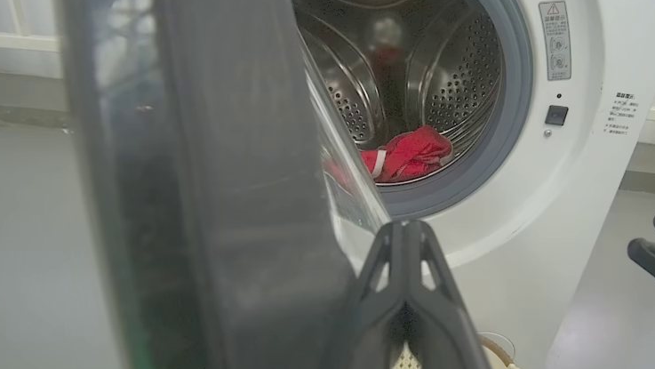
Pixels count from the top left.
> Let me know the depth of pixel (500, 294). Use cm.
approx. 56.0 cm
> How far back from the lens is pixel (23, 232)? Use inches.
approx. 39.9 in
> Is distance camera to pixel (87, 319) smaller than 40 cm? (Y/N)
N
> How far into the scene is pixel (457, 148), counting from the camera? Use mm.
approx. 550 mm
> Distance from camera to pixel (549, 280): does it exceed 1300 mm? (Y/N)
N
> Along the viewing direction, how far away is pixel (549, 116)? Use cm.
approx. 44.4 cm
